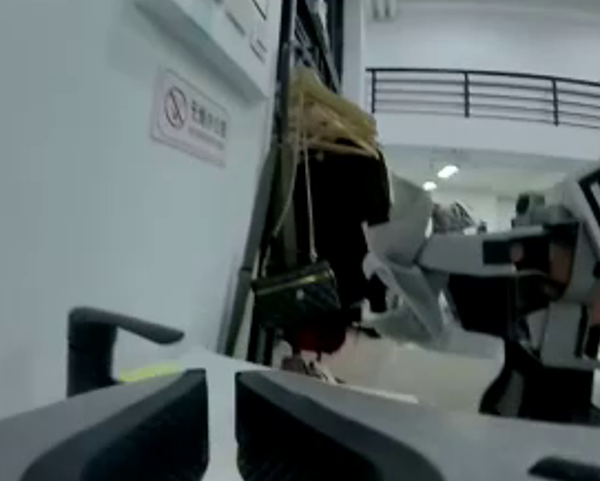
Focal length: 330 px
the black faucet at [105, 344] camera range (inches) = 9.2
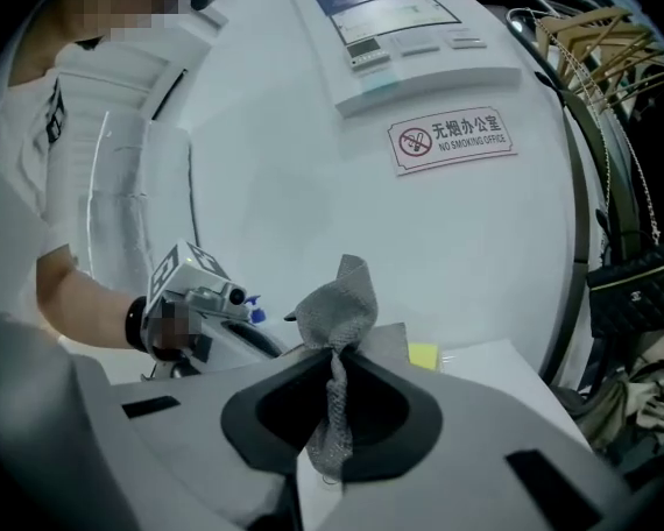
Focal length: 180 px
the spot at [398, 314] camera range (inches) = 13.8
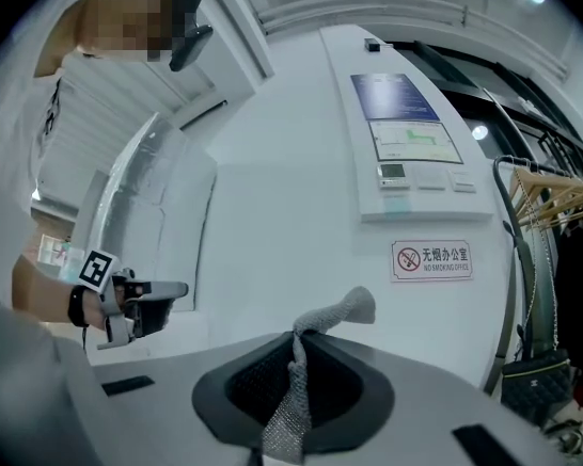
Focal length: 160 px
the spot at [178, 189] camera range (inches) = 20.9
